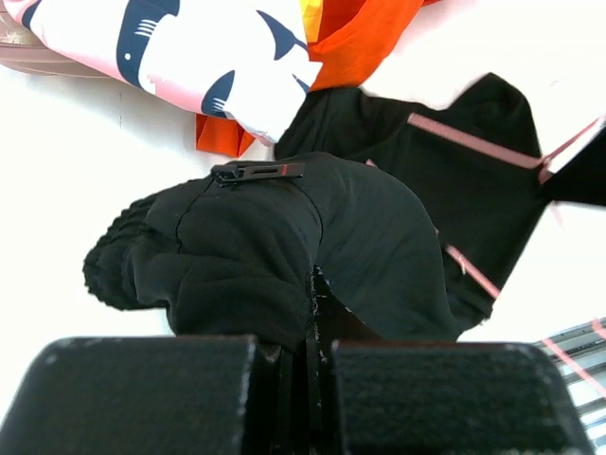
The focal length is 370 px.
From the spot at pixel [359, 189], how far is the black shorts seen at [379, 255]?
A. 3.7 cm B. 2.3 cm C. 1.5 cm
A.
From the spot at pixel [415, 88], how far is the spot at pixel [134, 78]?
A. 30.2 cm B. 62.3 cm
A.
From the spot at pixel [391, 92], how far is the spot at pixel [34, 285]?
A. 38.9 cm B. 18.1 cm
A.
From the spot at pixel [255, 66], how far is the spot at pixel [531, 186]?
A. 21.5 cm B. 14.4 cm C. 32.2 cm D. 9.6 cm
C.
